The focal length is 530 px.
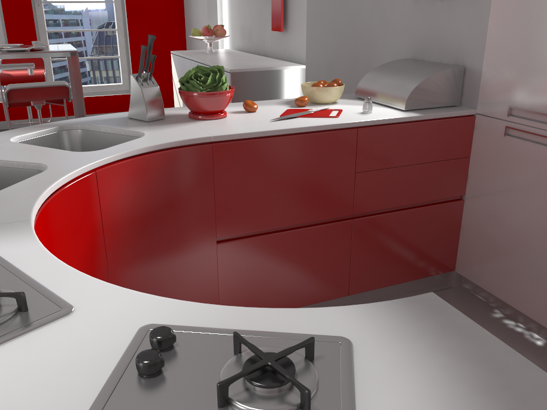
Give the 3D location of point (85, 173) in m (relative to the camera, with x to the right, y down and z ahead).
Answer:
(-0.55, -0.09, 1.56)

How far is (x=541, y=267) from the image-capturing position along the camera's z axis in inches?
83.7

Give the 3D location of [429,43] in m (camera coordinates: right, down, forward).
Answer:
(0.74, -0.77, 2.53)

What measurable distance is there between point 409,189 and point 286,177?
605mm

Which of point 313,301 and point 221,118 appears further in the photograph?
point 313,301

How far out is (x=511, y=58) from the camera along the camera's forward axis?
2.11 m

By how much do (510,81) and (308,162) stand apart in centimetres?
88

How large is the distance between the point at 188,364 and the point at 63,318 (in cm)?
23

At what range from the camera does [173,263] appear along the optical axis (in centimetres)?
194

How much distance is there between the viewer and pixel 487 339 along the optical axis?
0.73 metres

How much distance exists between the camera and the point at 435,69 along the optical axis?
7.64 feet

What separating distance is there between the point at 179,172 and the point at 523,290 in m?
1.50

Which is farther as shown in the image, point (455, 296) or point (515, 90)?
point (455, 296)

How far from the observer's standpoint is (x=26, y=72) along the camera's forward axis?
4.88 m

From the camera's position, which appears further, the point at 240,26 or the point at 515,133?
the point at 240,26

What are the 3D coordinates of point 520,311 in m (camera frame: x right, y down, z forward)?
(1.04, 0.45, 2.25)

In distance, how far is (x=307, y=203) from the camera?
212 cm

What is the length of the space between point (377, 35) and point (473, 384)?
2.55m

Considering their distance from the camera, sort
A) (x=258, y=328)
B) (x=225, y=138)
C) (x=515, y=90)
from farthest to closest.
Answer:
(x=515, y=90) > (x=225, y=138) > (x=258, y=328)

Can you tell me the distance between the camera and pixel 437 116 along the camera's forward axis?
2.24 m

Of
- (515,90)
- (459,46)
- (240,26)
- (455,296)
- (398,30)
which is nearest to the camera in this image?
(515,90)

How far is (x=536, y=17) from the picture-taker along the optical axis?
198 centimetres

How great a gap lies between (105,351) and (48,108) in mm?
6073
